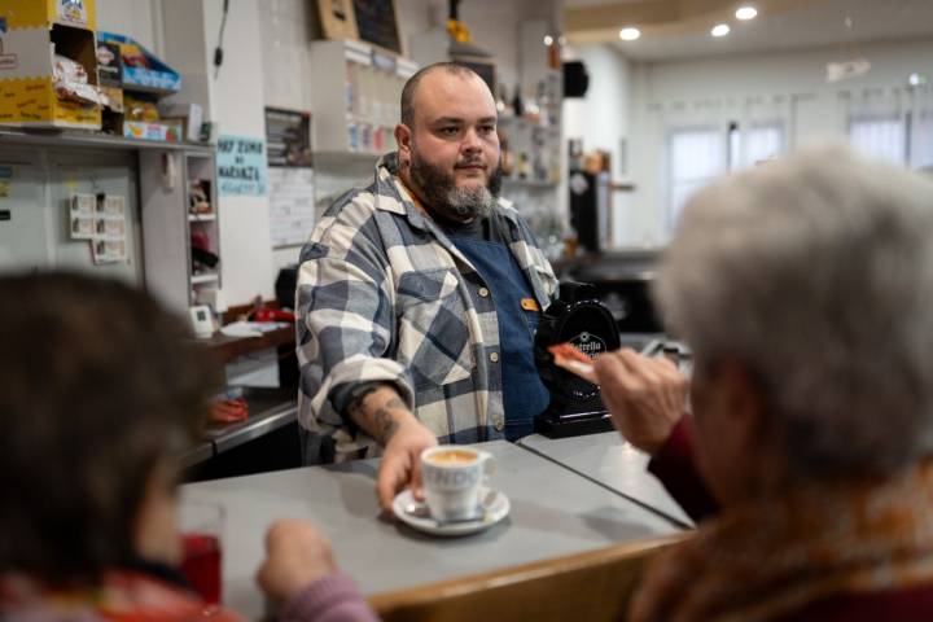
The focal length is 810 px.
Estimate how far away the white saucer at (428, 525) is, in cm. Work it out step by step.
Endpoints: (393, 514), (510, 512)
Real size ≈ 18.6 cm
Size in pixels = √((510 − 393)² + (514 − 512)²) = 117 px
Distance = focal length × real size ÷ size in pixels = 810 × 18.6 ÷ 117 = 128.8 cm
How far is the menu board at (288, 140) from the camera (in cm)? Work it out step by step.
Endpoints: (287, 108), (287, 167)
Real size ≈ 30.8 cm
Size in pixels = 167 − 108 = 59 px
Distance = focal length × real size ÷ size in pixels = 810 × 30.8 ÷ 59 = 422.8 cm
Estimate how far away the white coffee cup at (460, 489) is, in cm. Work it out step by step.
Endpoints: (455, 445), (455, 523)
Real size ≈ 12.0 cm
Size in pixels = 523 − 445 = 78 px
Distance = focal length × real size ÷ size in pixels = 810 × 12.0 ÷ 78 = 124.6 cm
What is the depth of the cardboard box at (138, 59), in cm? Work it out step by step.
Endpoints: (98, 58), (181, 76)
Real size ≈ 33.5 cm
Size in pixels = √((181 − 98)² + (76 − 58)²) = 85 px
Distance = focal length × real size ÷ size in pixels = 810 × 33.5 ÷ 85 = 319.2 cm
